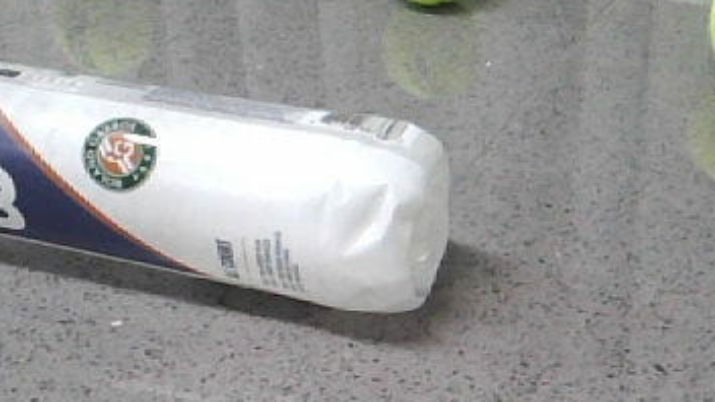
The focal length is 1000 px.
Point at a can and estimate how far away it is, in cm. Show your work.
Pixel: (317, 206)
Endpoints: (156, 265), (183, 93)
Span in the image = √((183 - 156)² + (265 - 93)²) = 174 px
Real span ≈ 6.6 cm
Distance from the camera = focal length · real span / span in the image = 1000 · 6.6 / 174 = 37.9 cm
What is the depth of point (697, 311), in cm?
39.7
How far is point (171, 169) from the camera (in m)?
0.37
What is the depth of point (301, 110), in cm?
37.8
